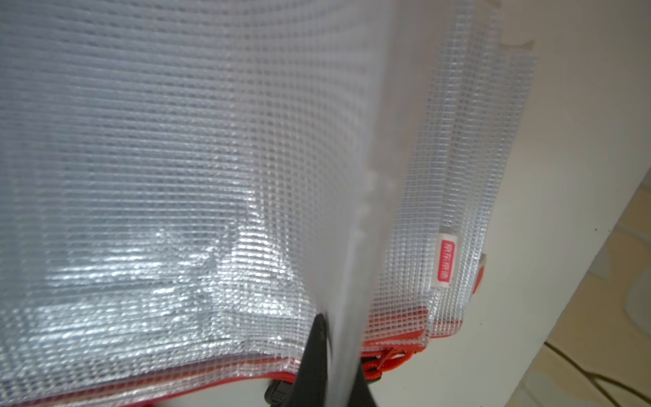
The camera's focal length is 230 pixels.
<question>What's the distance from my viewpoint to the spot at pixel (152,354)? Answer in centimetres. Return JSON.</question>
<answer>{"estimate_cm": 9.0}</answer>
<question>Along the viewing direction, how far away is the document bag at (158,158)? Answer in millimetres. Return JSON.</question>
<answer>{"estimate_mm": 75}</answer>
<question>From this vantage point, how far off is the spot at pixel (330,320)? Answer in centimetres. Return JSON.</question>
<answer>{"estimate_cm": 8.9}</answer>
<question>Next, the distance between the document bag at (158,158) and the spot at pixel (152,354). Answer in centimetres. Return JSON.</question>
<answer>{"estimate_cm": 7.3}</answer>
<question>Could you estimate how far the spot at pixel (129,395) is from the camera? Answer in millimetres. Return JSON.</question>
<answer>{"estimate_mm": 89}</answer>
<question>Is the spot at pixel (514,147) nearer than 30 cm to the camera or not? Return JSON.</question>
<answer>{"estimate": true}</answer>
